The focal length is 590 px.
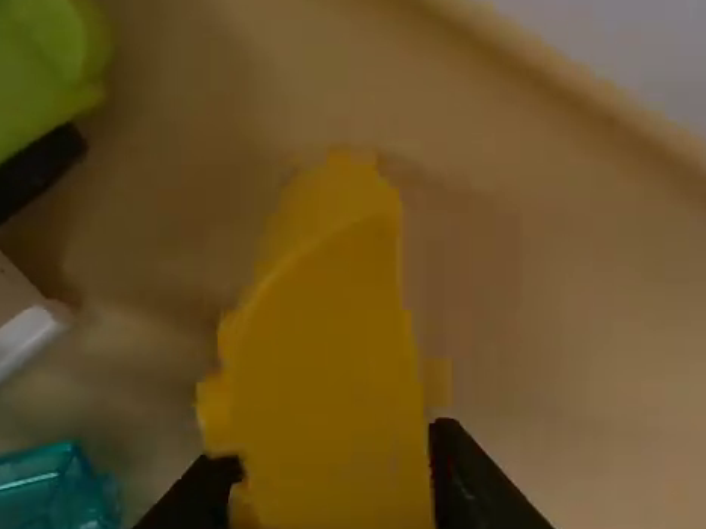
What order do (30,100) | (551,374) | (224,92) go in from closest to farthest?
1. (30,100)
2. (224,92)
3. (551,374)

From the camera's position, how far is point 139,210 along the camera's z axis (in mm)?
86

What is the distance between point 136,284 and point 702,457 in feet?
0.361

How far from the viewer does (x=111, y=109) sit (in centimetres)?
8.0

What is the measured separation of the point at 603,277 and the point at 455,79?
0.139 feet

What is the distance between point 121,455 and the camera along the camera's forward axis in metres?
0.100

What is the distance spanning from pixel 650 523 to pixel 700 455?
0.018m

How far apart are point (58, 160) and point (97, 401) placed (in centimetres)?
4.5

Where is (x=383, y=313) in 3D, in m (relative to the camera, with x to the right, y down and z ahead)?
(0.003, 0.005, 0.067)

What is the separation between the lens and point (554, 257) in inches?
3.83

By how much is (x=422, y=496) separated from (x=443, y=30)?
0.062m

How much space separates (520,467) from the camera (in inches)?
4.42

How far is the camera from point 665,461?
0.116 metres

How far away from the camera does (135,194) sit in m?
0.085

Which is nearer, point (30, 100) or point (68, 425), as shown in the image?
point (30, 100)

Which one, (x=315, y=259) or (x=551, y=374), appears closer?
(x=315, y=259)

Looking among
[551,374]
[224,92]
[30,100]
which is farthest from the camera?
[551,374]

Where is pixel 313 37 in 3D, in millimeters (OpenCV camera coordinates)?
(-5, -32, 80)

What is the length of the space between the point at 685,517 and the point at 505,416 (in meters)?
0.049

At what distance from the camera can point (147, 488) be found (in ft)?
0.339

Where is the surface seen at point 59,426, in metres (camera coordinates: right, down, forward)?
(-0.048, 0.027, 0.097)

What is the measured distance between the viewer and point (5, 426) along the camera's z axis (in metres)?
0.095

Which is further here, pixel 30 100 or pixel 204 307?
pixel 204 307
